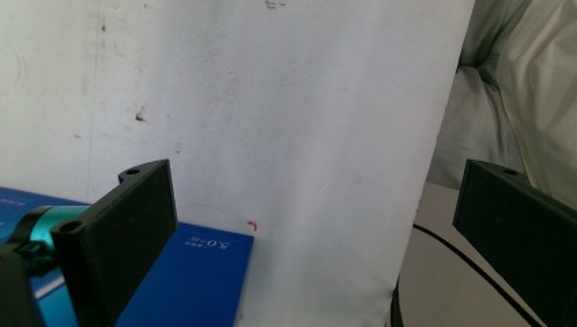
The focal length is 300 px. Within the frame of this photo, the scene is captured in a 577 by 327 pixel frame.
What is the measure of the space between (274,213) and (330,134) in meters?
0.086

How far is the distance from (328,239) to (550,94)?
28.5 cm

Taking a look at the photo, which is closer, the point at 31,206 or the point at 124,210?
the point at 124,210

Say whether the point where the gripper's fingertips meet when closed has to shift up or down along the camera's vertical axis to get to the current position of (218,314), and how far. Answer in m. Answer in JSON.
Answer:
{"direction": "down", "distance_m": 0.082}

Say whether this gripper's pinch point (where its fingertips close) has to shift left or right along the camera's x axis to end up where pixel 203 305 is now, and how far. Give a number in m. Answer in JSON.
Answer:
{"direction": "left", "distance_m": 0.061}

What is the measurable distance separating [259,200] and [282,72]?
0.371ft

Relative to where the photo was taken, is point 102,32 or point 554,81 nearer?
point 102,32

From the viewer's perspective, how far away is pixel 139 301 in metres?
0.171

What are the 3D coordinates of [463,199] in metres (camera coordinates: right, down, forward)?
(0.058, 0.012, 0.097)

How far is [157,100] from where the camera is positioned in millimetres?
249

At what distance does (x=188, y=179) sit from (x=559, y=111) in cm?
38.0

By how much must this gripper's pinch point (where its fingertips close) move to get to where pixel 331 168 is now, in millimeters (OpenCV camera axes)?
(28, -2, 148)

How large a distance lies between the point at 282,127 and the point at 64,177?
198mm

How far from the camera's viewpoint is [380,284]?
0.918 ft

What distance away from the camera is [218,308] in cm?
17.6

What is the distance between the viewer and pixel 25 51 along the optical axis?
0.241 meters

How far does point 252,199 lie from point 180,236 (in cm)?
6.7

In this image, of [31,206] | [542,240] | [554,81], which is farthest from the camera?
[554,81]

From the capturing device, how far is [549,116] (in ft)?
1.023

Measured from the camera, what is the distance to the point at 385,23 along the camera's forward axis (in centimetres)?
24.2

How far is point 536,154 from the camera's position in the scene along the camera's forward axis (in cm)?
33.1

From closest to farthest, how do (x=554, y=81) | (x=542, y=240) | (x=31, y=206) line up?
(x=542, y=240), (x=31, y=206), (x=554, y=81)

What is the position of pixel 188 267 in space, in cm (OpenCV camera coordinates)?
(-7.0, 7.4, 20.7)

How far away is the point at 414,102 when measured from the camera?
0.829 ft

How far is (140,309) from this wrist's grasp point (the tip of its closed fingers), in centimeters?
13.2

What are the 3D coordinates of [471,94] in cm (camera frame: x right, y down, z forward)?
(24.3, -8.9, 38.5)

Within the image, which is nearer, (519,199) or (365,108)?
(519,199)
